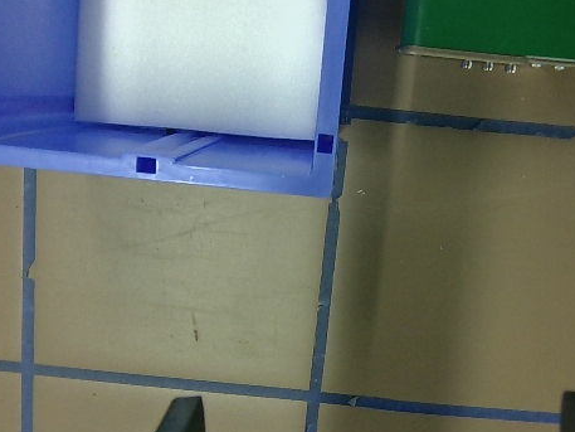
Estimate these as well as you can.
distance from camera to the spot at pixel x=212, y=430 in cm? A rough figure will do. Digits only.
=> 51
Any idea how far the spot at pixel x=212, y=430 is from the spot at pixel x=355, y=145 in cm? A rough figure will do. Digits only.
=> 27
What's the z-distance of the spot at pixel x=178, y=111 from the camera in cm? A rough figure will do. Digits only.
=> 41
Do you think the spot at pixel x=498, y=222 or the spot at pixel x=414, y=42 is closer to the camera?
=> spot at pixel x=414, y=42
